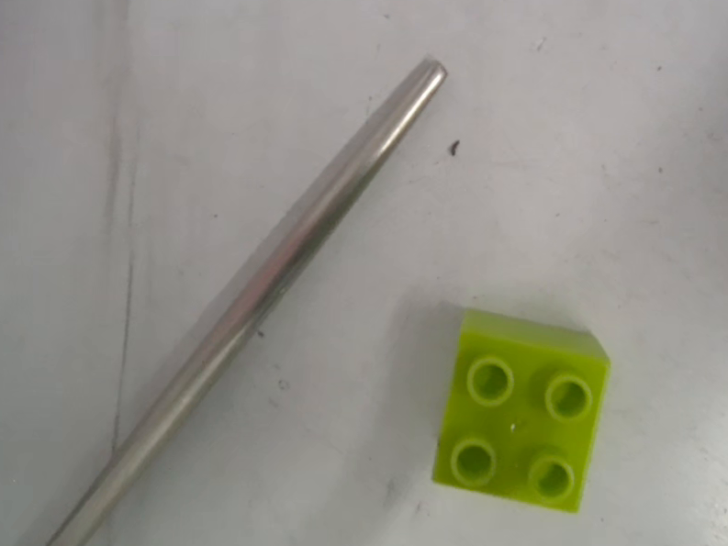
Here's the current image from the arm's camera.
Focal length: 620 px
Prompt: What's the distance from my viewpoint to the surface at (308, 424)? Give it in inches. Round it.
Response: About 6 inches from the camera.

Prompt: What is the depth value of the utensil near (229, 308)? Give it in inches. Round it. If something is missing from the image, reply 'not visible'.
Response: 6 inches or so.

